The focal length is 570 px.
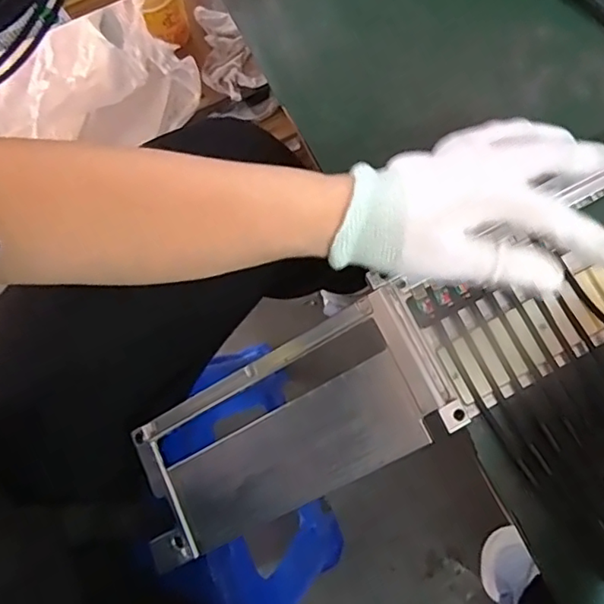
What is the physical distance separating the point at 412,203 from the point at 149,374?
25.2cm

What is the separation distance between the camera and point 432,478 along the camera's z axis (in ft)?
3.709

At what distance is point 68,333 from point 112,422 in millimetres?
74

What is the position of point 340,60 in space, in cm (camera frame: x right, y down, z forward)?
(2.8, -16.6, 37.0)

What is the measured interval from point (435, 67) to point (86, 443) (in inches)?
13.98

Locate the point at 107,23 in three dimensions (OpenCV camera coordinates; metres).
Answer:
(-0.259, -0.380, 0.761)

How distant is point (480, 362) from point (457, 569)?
0.889 m

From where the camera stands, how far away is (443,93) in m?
0.355

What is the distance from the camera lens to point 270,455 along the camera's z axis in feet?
1.211

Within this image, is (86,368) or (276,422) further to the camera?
(86,368)

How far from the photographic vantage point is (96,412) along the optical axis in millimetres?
439

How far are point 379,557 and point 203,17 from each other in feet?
3.245

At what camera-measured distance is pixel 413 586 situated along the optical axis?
1114 millimetres

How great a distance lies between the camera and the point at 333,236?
28.8 cm

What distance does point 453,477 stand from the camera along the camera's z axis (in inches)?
43.95

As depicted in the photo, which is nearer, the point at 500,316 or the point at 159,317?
the point at 500,316

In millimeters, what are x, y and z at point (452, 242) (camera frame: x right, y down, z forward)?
(76, -30, 277)

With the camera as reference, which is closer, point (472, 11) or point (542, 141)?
point (542, 141)

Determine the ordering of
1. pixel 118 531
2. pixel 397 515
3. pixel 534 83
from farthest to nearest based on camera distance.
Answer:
pixel 397 515
pixel 118 531
pixel 534 83

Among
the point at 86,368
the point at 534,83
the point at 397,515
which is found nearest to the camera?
the point at 534,83

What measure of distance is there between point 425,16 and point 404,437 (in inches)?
10.79

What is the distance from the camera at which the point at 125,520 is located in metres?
0.485

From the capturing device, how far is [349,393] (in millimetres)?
343
